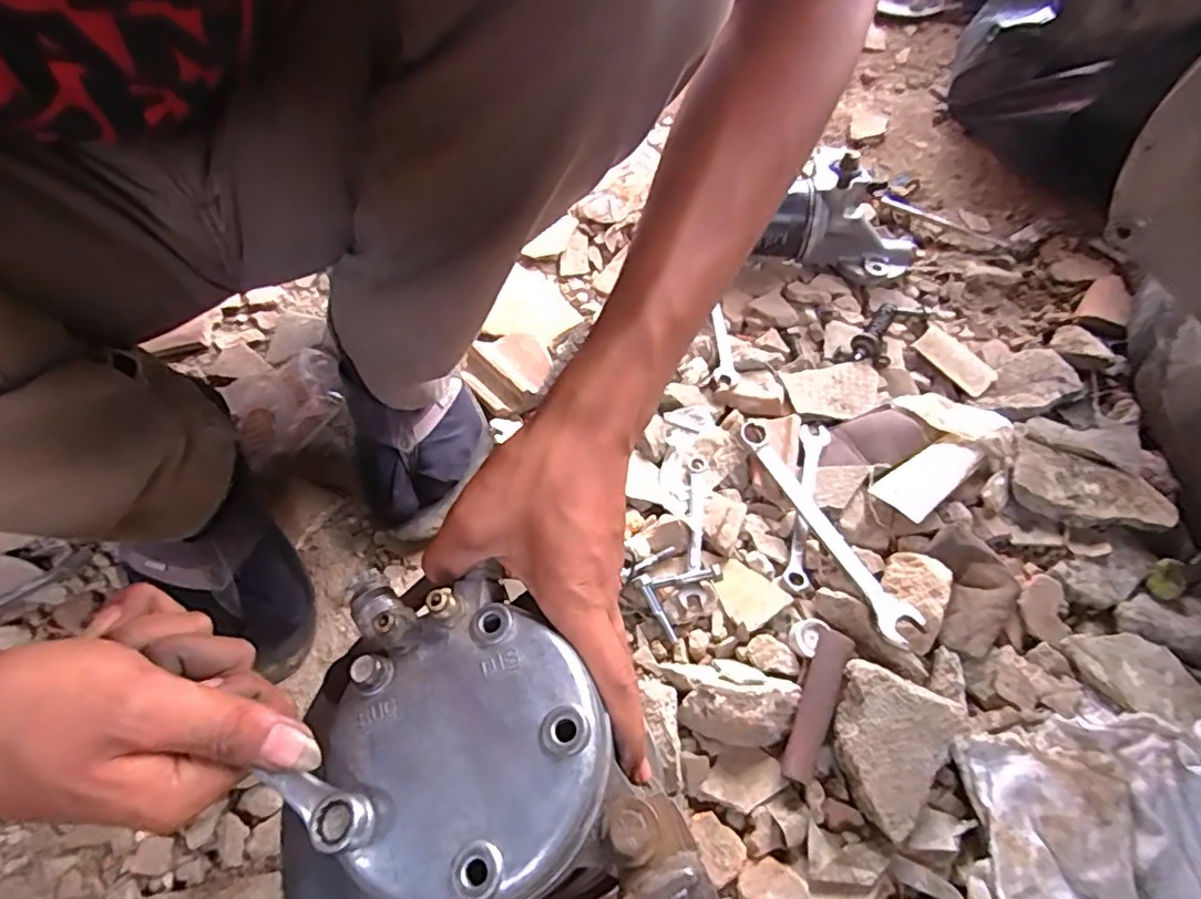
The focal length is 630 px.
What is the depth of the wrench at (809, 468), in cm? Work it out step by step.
Edges: (816, 423), (796, 594)
Real size across the line of sight ~ 14.2 cm
Size in the image = sqrt((816 - 796)**2 + (594 - 423)**2) = 172 px
Depth = focal length * real size / size in the image = 630 * 14.2 / 172 = 52.0 cm
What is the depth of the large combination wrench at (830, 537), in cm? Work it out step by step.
Edges: (745, 422), (922, 627)
Real size across the line of sight ~ 21.6 cm
Size in the image = sqrt((922 - 745)**2 + (627 - 422)**2) = 271 px
Depth = focal length * real size / size in the image = 630 * 21.6 / 271 = 50.2 cm
